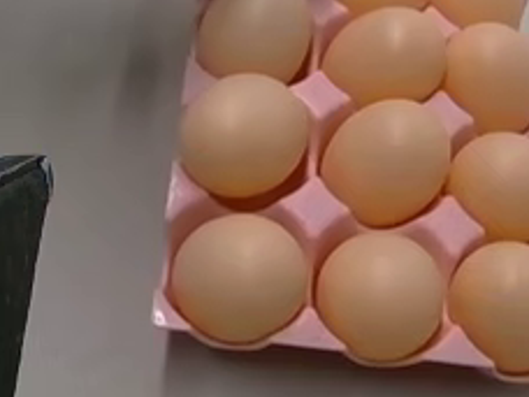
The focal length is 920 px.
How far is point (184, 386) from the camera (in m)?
0.289
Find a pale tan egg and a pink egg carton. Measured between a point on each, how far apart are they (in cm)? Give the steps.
Pale tan egg: pixel (240, 272), depth ≈ 27.1 cm
Pink egg carton: pixel (300, 203), depth ≈ 29.6 cm
Difference across the image ≈ 2.6 cm
Depth difference = 29.6 - 27.1 = 2.5 cm
Straight-line distance = sqrt(difference across the image^2 + depth difference^2) = sqrt(2.6^2 + 2.5^2) = 3.6 cm
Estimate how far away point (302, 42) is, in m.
0.338
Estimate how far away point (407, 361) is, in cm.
27.7
